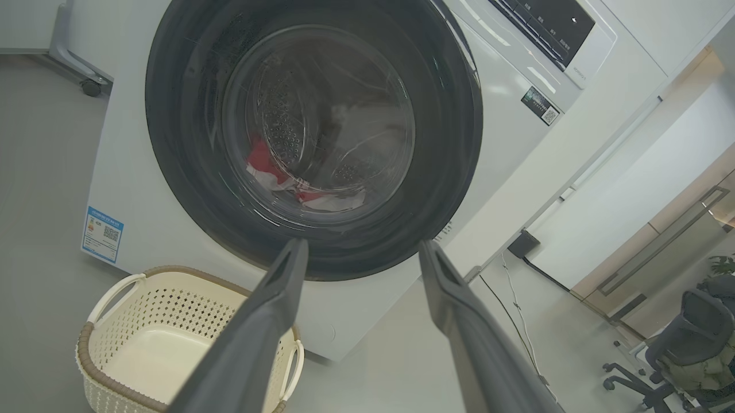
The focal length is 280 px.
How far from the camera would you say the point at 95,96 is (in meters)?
1.00

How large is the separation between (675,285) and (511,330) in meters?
3.87

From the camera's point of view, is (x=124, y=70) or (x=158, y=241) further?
(x=158, y=241)

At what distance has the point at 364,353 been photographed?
0.83 m

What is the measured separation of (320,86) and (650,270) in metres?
4.95

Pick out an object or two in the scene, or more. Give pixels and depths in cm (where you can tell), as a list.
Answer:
- office chair [689, 338]
- cream basket [92, 350]
- white washing machine [510, 74]: 40.0 cm

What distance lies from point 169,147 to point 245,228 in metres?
0.17

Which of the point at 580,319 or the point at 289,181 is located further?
the point at 580,319

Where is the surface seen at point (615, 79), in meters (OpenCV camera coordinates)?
(0.882, -0.512, 0.948)

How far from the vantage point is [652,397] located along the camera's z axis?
85.43 inches

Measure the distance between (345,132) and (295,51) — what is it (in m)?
0.15

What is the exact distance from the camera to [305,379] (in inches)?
25.41

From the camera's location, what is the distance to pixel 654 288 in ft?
11.92

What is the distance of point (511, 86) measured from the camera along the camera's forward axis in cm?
40.7

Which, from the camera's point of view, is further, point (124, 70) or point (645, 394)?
point (645, 394)

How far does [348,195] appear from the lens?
536 millimetres

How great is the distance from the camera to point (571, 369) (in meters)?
1.72

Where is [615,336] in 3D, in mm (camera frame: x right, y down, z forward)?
(3168, 1451, 3451)
